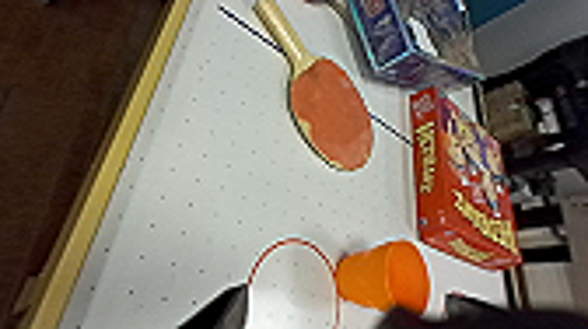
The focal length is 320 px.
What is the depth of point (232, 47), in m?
0.37
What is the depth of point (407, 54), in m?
0.48
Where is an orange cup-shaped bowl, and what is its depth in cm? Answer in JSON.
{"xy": [383, 278], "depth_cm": 30.5}
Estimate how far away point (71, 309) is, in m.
0.22
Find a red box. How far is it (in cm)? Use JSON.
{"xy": [463, 208], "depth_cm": 50.9}
